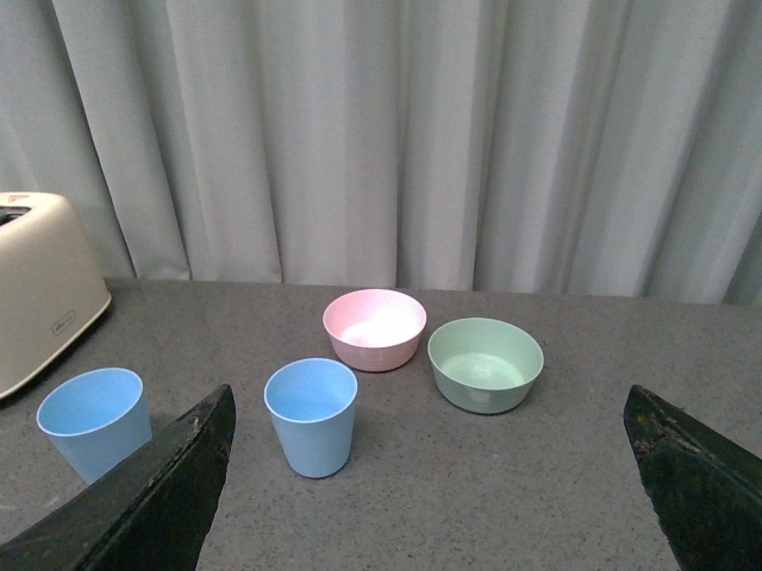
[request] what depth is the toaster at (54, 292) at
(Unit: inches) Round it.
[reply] about 21in
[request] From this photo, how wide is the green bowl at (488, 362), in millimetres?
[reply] about 116mm
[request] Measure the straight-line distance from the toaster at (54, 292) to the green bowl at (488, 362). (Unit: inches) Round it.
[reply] about 20in
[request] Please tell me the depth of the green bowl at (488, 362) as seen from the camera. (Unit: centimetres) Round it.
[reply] about 55cm
